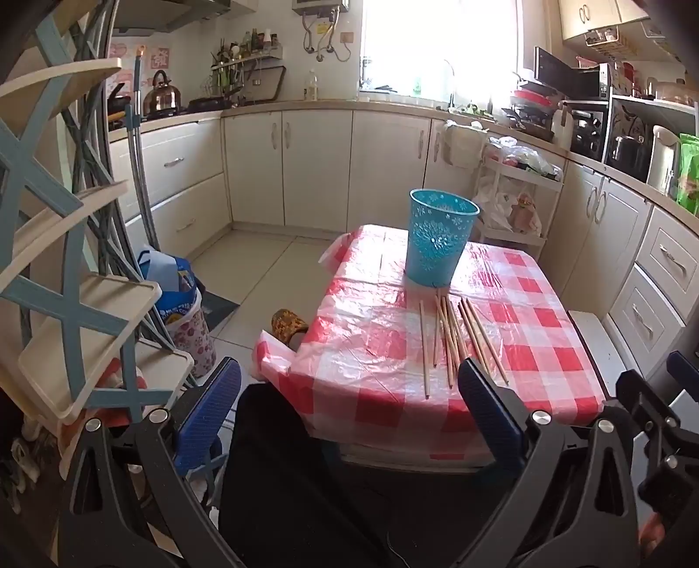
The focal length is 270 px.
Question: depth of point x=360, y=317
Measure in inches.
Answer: 16.3

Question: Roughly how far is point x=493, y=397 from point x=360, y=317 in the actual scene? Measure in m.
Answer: 0.337

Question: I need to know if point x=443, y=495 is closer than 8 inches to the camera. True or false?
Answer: False.

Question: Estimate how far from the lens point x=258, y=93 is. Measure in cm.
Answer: 140.5

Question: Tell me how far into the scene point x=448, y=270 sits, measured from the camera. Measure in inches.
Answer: 18.9

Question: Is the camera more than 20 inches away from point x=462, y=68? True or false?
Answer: True.

